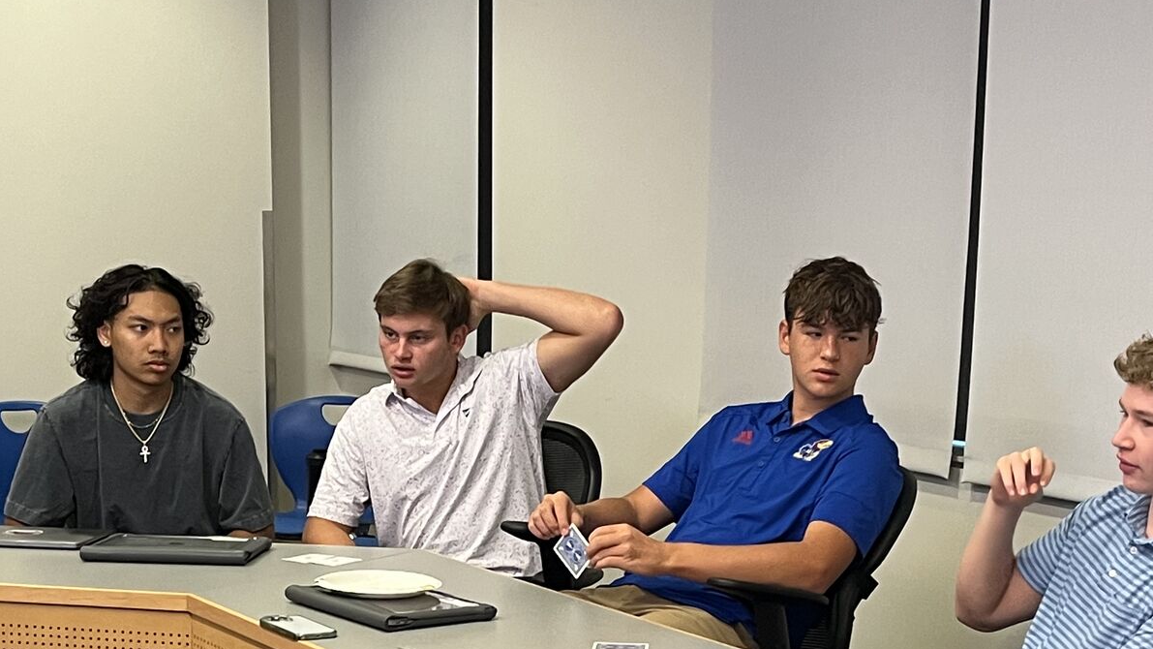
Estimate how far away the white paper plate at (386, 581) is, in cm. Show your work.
Edges: (313, 583), (442, 584)
Actual span ≈ 20.7 cm
Span in the image = √((442 - 313)² + (584 - 583)²) = 129 px
Focal length ≈ 1890 px
Depth = focal length · actual span / span in the image = 1890 · 20.7 / 129 = 303.3 cm
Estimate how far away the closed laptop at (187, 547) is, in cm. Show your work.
Edges: (81, 546), (268, 550)
Actual span ≈ 33.5 cm
Span in the image = √((268 - 81)² + (550 - 546)²) = 187 px
Depth = focal length · actual span / span in the image = 1890 · 33.5 / 187 = 338.6 cm
